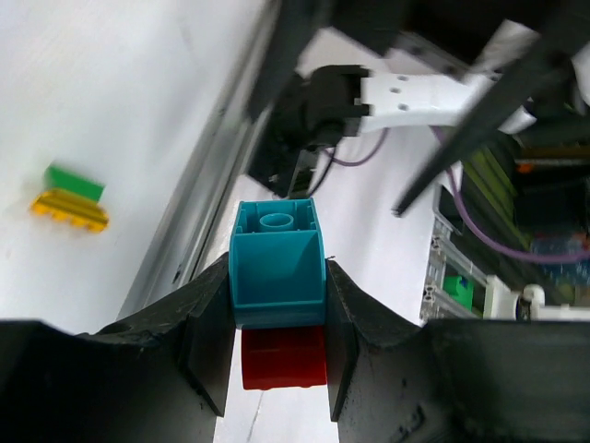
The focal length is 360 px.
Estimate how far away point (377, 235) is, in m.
0.681
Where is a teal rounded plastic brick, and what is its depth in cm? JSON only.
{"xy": [277, 268], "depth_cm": 12.5}
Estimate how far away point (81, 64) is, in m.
0.365
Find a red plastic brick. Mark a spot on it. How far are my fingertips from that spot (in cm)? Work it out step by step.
Where the fingertips would meet: at (280, 265), depth: about 14.9 cm
Red plastic brick: at (284, 358), depth: about 12.9 cm
Ahead = object depth - fingertip depth = 12.9 - 14.9 = -2.0 cm
Right of the fingertips: about 0.2 cm
Down from the fingertips: about 3.1 cm
Distance = sqrt(ahead^2 + right^2 + down^2) = sqrt((-2.0)^2 + 0.2^2 + 3.1^2) = 3.7 cm
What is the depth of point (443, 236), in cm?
85.0
